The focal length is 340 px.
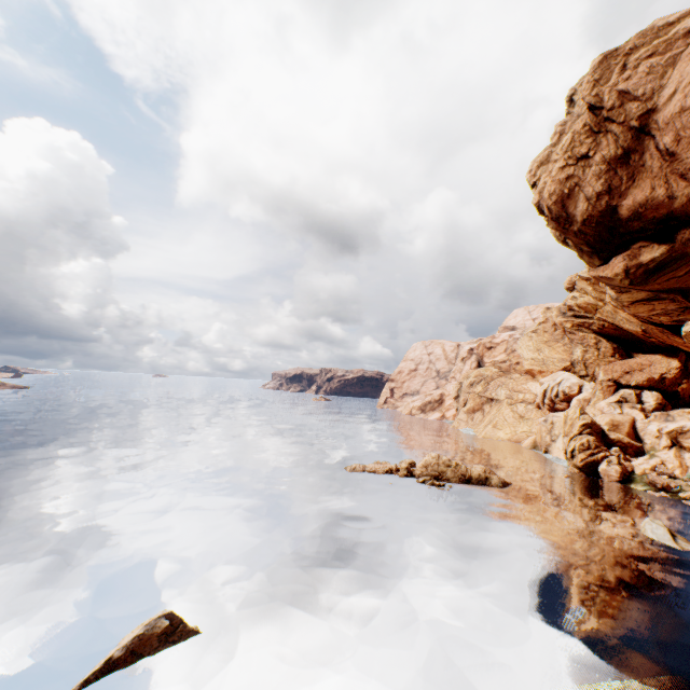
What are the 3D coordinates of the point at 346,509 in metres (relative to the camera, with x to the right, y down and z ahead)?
(0.13, 12.93, 27.14)

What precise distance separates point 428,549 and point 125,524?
19480mm

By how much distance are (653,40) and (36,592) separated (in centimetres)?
4290

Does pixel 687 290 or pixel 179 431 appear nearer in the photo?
pixel 687 290

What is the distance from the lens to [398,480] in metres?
36.0

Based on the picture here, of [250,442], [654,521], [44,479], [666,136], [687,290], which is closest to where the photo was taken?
[666,136]

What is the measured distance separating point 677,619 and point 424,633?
12.5 meters

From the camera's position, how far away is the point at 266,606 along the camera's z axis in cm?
1534

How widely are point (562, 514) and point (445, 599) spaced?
1826 centimetres

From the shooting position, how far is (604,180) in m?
21.8

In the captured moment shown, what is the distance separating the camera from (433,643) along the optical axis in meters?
13.7

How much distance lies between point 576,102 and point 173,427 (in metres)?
69.0

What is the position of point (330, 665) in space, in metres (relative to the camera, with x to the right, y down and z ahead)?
(-0.52, 11.50, 12.37)

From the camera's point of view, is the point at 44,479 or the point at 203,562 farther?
the point at 44,479

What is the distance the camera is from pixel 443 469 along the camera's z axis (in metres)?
36.8

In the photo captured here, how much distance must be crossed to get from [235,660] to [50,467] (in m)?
32.2

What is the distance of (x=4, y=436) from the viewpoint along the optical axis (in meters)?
45.4

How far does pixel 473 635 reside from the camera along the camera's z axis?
14.3 m

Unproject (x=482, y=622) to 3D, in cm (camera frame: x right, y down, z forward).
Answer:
(601, 1215, 1509)

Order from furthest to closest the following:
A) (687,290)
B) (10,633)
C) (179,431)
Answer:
(179,431)
(687,290)
(10,633)

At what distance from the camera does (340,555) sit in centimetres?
2008

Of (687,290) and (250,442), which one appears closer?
(687,290)

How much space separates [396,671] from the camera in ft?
40.4
